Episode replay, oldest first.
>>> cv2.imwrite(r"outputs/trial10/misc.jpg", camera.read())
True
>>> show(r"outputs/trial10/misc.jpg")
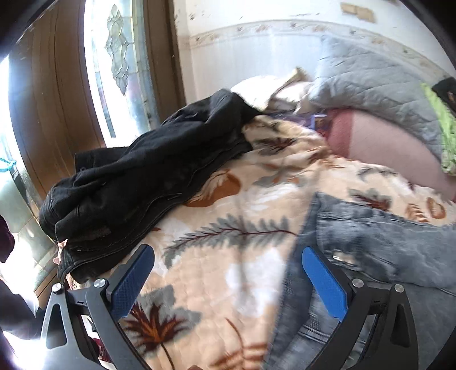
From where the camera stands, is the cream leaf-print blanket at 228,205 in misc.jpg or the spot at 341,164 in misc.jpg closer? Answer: the cream leaf-print blanket at 228,205 in misc.jpg
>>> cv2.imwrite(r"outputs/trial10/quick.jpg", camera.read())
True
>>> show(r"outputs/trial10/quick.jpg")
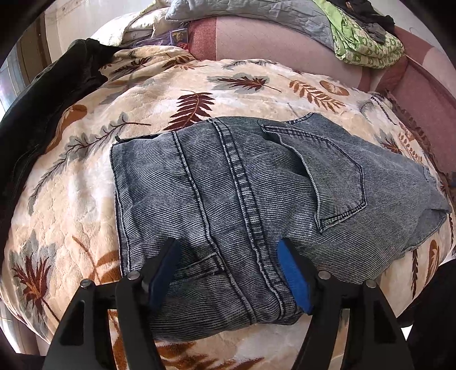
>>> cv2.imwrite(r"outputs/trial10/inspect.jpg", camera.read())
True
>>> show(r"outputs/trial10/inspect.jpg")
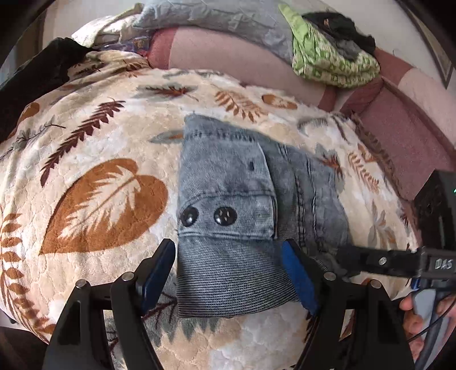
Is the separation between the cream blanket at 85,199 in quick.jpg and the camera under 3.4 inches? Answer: nope
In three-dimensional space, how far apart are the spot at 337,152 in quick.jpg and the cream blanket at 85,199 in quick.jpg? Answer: about 11.3 inches
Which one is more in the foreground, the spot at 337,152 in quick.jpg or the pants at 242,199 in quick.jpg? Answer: the pants at 242,199 in quick.jpg
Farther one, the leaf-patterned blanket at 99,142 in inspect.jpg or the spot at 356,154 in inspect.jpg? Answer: the spot at 356,154 in inspect.jpg
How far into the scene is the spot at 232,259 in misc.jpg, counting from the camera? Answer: about 9.4 inches
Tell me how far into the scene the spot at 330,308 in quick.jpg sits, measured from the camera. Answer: about 1.9 inches
